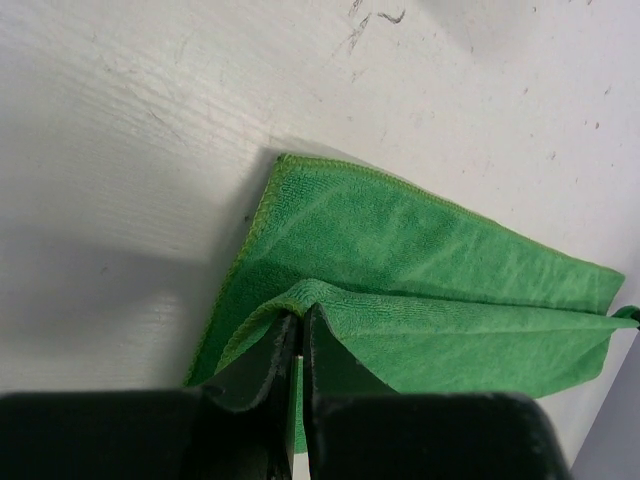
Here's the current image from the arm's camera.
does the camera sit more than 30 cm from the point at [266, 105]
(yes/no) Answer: No.
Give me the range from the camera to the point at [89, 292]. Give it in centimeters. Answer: It's 13.2 cm away.
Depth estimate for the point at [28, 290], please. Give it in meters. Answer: 0.121 m.
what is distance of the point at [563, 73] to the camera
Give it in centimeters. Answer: The point at [563, 73] sits about 26.9 cm away.
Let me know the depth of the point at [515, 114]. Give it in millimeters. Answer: Somewhere near 249 mm.
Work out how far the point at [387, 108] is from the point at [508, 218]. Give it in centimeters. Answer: Close to 15.3 cm.
